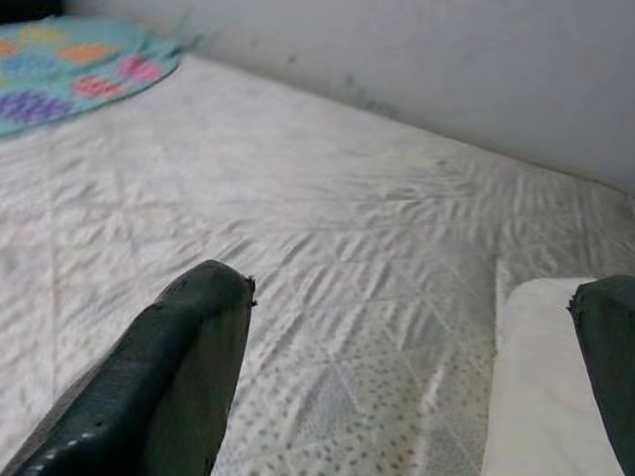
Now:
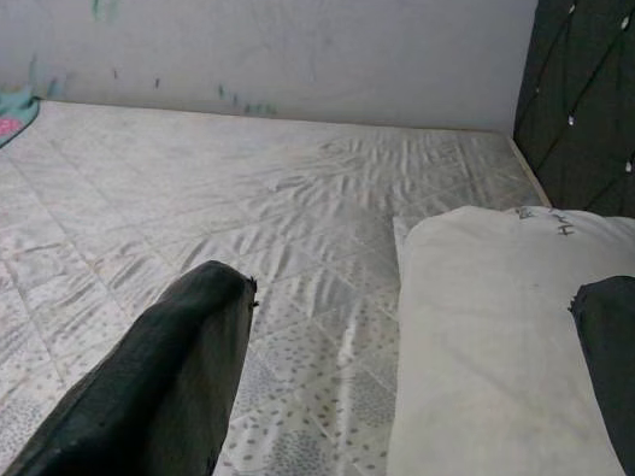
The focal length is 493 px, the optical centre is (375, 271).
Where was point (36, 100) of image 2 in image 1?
[180, 51]
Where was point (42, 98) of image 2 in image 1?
[186, 49]
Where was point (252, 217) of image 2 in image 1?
[358, 223]
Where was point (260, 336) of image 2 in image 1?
[347, 358]
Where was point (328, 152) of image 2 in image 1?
[442, 170]
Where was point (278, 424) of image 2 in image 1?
[351, 464]
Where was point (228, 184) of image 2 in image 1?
[340, 181]
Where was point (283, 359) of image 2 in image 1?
[367, 391]
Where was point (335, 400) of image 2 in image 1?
[411, 452]
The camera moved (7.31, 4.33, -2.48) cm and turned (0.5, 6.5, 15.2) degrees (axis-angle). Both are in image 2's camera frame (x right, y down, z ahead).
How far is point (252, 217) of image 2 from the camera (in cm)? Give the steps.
Match in image 1: (358, 223)
Lens distortion: small
Without the rotation = (358, 223) rotated by (-0.5, -6.5, -15.2) degrees = (291, 240)
Shift in x = 291 - 252 = 39 px
Pixels from centre = 291 - 375 = -84 px
Depth = (focal length · move right - pixels from centre · move ahead) / shift = (493 · 7.31 - (-84) · (-2.48)) / 39 = (3603.83 - 208.32) / 39 = 3395.51 / 39 = 87.1 cm
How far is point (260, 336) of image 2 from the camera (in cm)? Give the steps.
Match in image 1: (347, 358)
Lens distortion: small
Without the rotation = (347, 358) rotated by (-0.5, -6.5, -15.2) degrees = (316, 375)
Shift in x = 316 - 260 = 56 px
Pixels from centre = 316 - 375 = -59 px
Depth = (focal length · move right - pixels from centre · move ahead) / shift = (493 · 7.31 - (-59) · (-2.48)) / 56 = (3603.83 - 146.32) / 56 = 3457.51 / 56 = 61.7 cm
